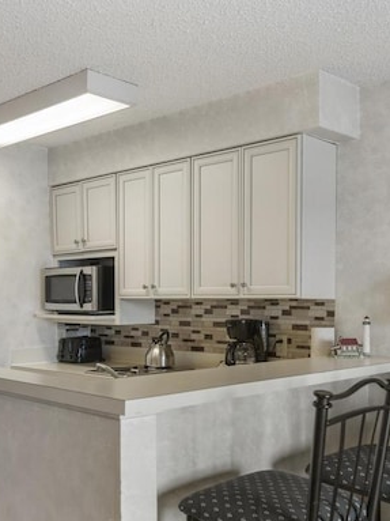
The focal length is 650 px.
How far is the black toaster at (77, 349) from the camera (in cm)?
446.5
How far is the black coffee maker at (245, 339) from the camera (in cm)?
360.0
